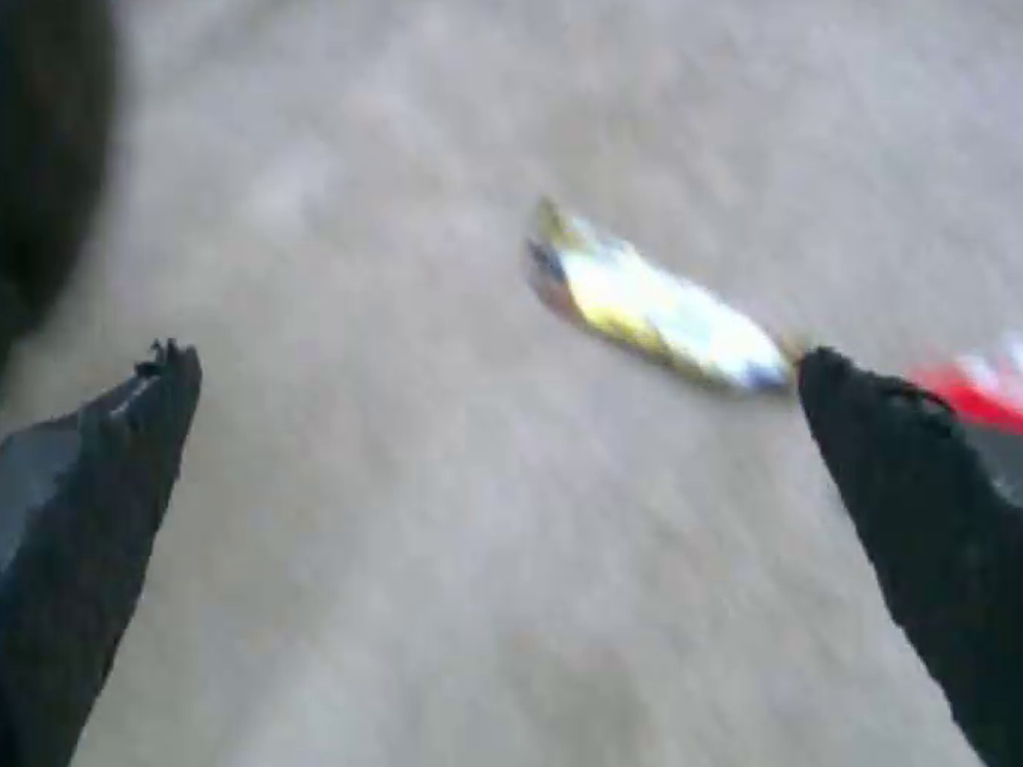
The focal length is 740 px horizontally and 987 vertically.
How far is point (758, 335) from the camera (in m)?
0.461
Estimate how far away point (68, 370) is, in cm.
50.9
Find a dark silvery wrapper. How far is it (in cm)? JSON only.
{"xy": [650, 317], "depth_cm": 48.2}
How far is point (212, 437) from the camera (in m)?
0.467
